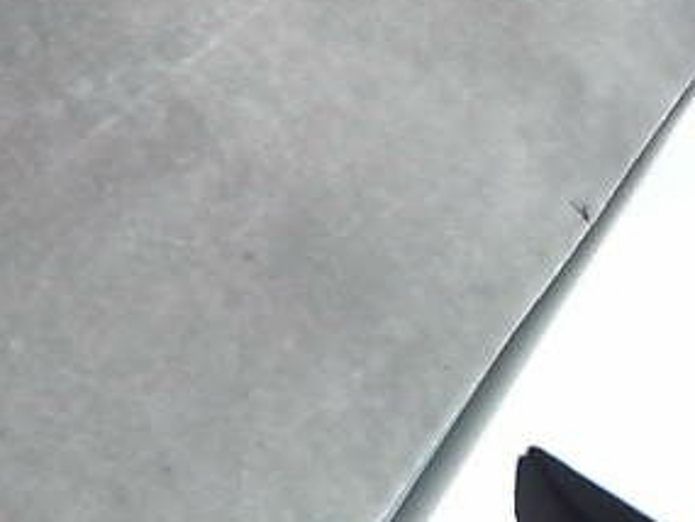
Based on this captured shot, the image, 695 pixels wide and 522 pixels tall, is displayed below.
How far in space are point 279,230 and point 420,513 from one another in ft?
0.322

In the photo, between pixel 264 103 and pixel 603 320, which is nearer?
pixel 264 103

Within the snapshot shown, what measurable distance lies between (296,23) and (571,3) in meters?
0.146

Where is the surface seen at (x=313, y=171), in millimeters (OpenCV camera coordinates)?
(-11, -30, 371)

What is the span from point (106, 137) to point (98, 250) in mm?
37

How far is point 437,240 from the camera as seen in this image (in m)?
0.392

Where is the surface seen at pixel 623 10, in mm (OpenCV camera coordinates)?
(119, -109, 498)

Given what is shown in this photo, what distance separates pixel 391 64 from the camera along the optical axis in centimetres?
40.8

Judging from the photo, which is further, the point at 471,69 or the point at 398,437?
the point at 471,69

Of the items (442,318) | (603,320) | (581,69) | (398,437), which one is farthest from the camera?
(581,69)

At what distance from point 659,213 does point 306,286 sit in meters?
0.177

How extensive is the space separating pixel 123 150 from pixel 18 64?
40 millimetres

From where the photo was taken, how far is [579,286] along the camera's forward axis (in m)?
0.424

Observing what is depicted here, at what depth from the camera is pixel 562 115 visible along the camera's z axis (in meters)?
0.452

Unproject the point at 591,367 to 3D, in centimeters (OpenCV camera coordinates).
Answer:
(8.6, 3.8, 41.3)

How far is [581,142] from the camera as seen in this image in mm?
453

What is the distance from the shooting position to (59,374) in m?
0.297

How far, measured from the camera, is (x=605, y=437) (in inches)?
15.96

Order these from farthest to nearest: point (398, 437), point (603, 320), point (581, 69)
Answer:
point (581, 69) > point (603, 320) > point (398, 437)

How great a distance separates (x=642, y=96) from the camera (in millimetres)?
485

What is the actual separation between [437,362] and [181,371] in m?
0.095

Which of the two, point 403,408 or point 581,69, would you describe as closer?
point 403,408

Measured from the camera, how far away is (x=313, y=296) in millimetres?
354
